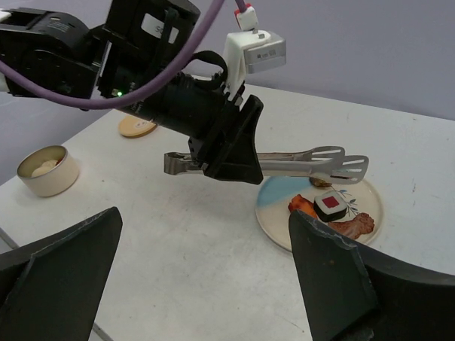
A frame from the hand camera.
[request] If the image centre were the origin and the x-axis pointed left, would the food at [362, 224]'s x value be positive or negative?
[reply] Negative.
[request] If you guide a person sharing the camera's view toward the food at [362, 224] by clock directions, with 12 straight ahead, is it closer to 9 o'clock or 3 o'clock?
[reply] 3 o'clock.
